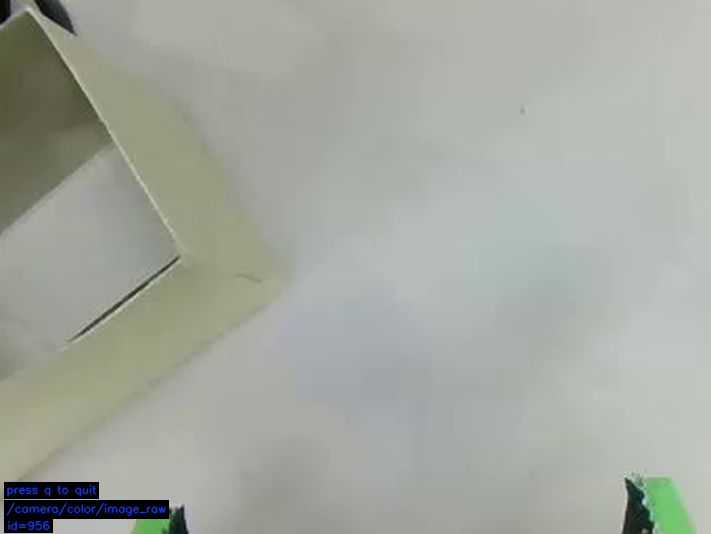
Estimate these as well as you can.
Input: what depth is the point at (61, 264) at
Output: 26.7 centimetres
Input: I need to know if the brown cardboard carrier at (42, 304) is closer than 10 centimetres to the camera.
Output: no
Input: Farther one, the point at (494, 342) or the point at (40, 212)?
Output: the point at (40, 212)
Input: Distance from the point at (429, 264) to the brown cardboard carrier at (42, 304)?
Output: 14.3 centimetres
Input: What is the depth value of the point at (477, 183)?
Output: 24.3 centimetres
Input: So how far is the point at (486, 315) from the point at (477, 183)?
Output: 4.3 centimetres
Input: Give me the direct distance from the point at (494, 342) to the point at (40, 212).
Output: 17.3 centimetres
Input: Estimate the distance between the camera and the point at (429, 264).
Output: 24.2 centimetres
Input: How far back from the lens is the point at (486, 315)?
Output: 23.7 centimetres
